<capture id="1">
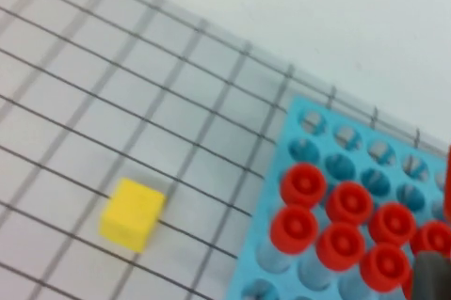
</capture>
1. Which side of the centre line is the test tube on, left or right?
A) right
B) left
A
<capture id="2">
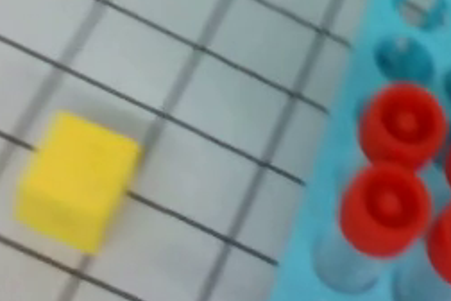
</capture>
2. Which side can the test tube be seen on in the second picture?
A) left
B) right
B
